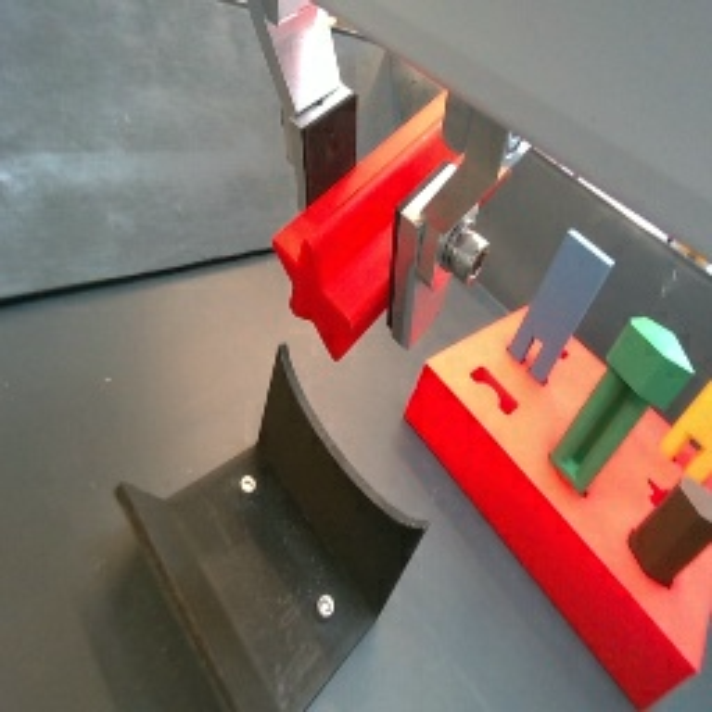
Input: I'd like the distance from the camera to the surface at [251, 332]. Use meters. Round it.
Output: 0.39
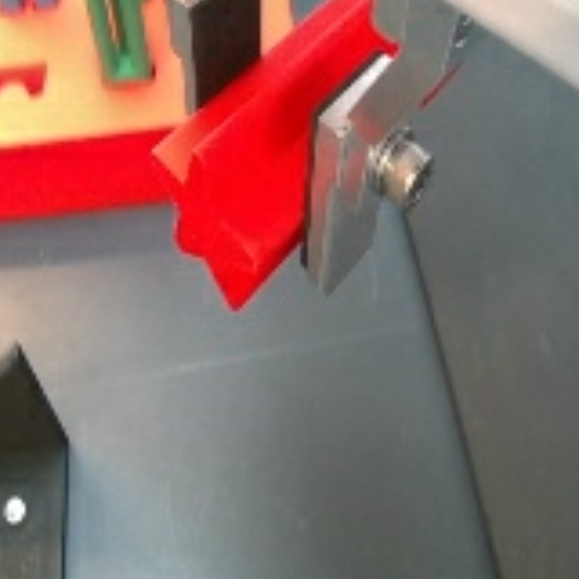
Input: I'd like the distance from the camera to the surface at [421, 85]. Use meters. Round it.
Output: 0.11
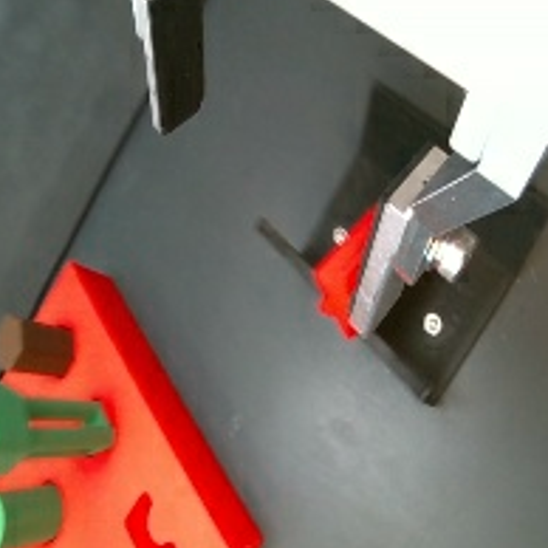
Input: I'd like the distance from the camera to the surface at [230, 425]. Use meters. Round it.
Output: 0.34
